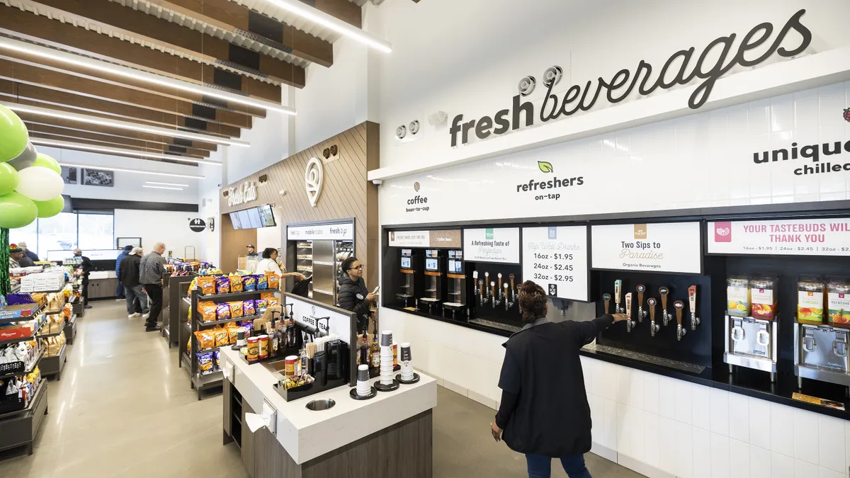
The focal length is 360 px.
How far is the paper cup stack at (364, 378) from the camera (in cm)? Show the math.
Edges: (360, 364), (365, 397)
Physical span ≈ 19.8 cm
Apparent span = sqrt((365 - 360)^2 + (397 - 364)^2) = 33 px
Depth = focal length * physical span / apparent span = 360 * 19.8 / 33 = 216.0 cm
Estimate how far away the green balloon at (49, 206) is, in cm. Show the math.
Edges: (37, 210), (64, 204)
Physical span ≈ 27.9 cm
Apparent span = sqrt((64 - 37)^2 + (210 - 204)^2) = 28 px
Depth = focal length * physical span / apparent span = 360 * 27.9 / 28 = 358.7 cm
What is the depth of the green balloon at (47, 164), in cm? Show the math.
Edges: (34, 161), (61, 170)
Physical span ≈ 28.9 cm
Apparent span = sqrt((61 - 34)^2 + (170 - 161)^2) = 28 px
Depth = focal length * physical span / apparent span = 360 * 28.9 / 28 = 371.6 cm
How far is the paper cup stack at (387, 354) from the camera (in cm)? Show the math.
Edges: (387, 330), (386, 385)
Physical span ≈ 34.5 cm
Apparent span = sqrt((387 - 386)^2 + (385 - 330)^2) = 55 px
Depth = focal length * physical span / apparent span = 360 * 34.5 / 55 = 225.8 cm
